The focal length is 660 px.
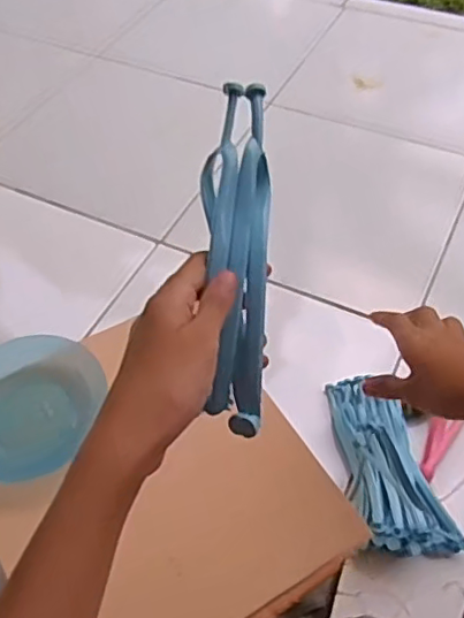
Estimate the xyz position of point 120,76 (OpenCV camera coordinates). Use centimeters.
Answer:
(-22.2, -46.2, 127.7)

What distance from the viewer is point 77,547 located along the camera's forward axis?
0.266 m

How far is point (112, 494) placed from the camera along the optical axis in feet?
0.910

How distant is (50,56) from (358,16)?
0.638 meters

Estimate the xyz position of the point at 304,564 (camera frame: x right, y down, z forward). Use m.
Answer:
(0.053, 0.185, 0.490)

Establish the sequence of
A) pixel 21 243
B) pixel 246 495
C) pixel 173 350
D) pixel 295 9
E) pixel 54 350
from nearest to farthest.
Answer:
pixel 173 350 < pixel 246 495 < pixel 54 350 < pixel 21 243 < pixel 295 9

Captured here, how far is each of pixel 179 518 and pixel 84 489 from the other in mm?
247

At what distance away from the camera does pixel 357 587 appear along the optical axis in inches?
27.11

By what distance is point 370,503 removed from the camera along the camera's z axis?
2.307 ft

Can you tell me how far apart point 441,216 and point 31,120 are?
0.746 meters

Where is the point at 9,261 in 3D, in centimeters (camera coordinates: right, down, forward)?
(-36.0, -7.7, 106.4)

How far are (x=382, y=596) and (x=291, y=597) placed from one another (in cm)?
25.9

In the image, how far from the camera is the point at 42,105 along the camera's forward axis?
1.199 m

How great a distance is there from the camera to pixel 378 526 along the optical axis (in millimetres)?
688

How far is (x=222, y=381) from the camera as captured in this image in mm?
372

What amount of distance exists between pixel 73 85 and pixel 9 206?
320mm

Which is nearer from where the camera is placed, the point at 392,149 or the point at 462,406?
the point at 462,406

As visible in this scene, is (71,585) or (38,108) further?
(38,108)

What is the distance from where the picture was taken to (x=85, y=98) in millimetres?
1228

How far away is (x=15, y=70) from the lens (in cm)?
125.6

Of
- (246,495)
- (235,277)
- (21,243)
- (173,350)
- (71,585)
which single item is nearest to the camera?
(71,585)

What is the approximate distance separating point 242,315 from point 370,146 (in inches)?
35.07

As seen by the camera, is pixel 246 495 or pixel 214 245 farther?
pixel 246 495
